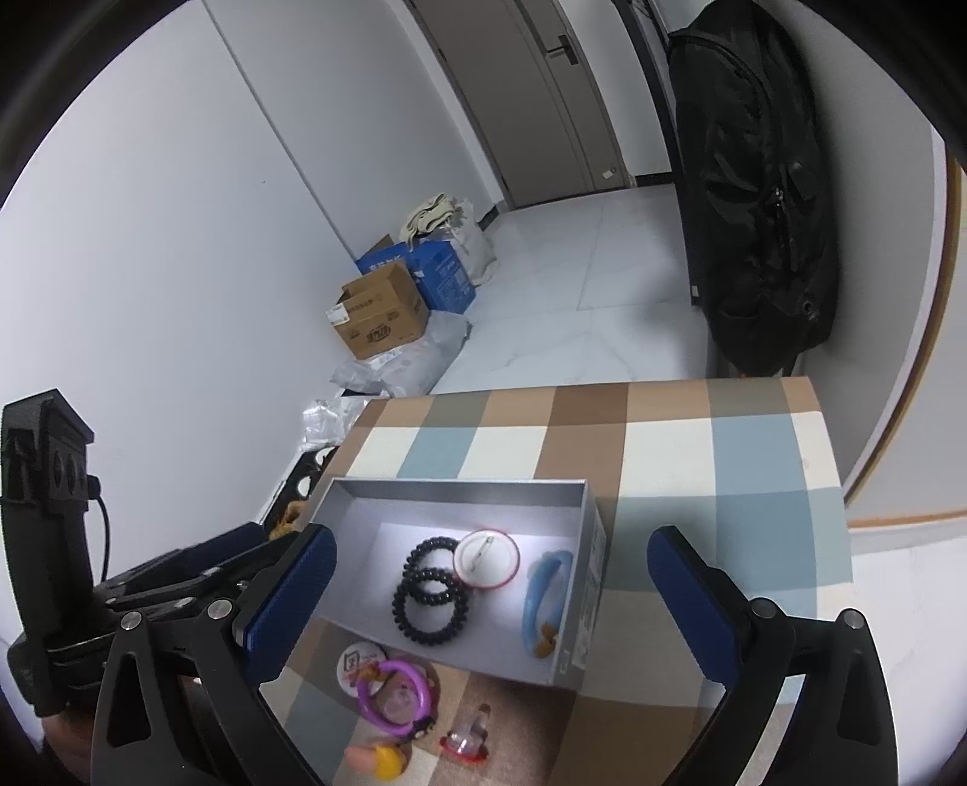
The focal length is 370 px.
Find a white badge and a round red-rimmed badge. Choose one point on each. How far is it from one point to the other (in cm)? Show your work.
White badge: at (357, 662), depth: about 19.9 cm
Round red-rimmed badge: at (487, 560), depth: about 22.4 cm
Gap in the image plane: about 11.5 cm
Depth gap = 22.4 - 19.9 = 2.5 cm
Distance = sqrt(gap in the image plane^2 + depth gap^2) = sqrt(11.5^2 + 2.5^2) = 11.8 cm
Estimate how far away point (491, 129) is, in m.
1.86
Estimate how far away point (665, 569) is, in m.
0.09
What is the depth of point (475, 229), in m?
1.47
